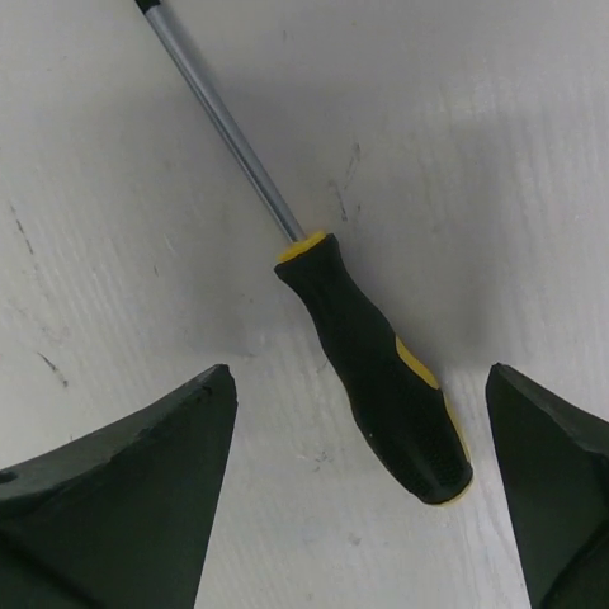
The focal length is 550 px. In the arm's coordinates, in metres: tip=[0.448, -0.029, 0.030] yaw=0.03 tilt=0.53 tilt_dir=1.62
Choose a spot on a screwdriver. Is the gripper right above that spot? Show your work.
Screwdriver: at (377, 362)
Going straight down, the gripper lands at: (362, 374)
Gap right in the image ≈ 0.004 m
Gap up in the image ≈ 0.007 m
Image right, in the arm's axes = (cos(yaw), sin(yaw)) = (cos(0.03), sin(0.03)) = (1.000, 0.030)
Image up, in the arm's axes = (-sin(yaw), cos(yaw)) = (-0.030, 1.000)
Move = gap right × image right + gap up × image up = 0.004 × (1.000, 0.030) + 0.007 × (-0.030, 1.000) = (0.004, 0.007) m
Goal = tip + move = (0.448, -0.029) + (0.004, 0.007) = (0.452, -0.022) m
Length of the move = √(0.004² + 0.007²) = 0.008 m
Lined up (within 0.02 m)? 0.008 < 0.02, so yes
